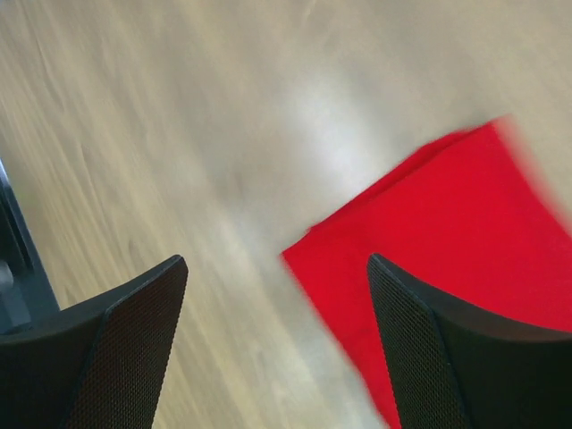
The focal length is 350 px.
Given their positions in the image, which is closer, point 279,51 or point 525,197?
point 525,197

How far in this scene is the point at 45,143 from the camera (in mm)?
386

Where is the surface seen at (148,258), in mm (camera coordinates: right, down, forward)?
(-140, 42, 356)

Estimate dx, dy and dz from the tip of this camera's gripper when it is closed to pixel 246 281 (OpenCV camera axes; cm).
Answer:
(-3.4, 4.2, 18.6)

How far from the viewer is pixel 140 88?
366mm

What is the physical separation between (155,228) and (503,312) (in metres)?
0.32

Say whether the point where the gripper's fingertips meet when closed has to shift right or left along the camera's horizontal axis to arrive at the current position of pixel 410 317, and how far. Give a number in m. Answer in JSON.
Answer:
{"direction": "right", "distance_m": 0.039}

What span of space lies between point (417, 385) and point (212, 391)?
0.965ft

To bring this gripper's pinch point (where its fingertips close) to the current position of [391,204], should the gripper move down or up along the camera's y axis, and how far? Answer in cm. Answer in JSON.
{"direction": "up", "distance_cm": 3.0}

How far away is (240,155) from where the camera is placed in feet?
1.12

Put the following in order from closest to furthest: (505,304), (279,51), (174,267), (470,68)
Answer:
(174,267) → (505,304) → (470,68) → (279,51)

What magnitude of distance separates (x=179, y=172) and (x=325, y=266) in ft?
0.57

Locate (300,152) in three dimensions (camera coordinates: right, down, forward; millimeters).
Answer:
(12, -60, 331)

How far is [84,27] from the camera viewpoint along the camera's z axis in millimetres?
381

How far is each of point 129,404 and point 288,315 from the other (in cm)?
23.7

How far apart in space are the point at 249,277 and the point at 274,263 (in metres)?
0.03

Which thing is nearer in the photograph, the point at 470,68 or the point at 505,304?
the point at 505,304

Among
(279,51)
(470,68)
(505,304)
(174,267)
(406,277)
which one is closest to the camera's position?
(406,277)

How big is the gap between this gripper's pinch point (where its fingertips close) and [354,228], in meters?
0.16

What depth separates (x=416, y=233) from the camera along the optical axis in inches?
11.27

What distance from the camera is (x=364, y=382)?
0.981 feet

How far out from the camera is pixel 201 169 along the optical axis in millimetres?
349

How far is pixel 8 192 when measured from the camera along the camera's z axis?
1.290 ft

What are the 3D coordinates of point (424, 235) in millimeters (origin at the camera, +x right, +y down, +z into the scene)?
(110, 15, 285)

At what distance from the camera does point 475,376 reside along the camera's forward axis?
0.208 feet

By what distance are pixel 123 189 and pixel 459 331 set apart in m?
0.36

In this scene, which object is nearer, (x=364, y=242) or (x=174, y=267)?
(x=174, y=267)
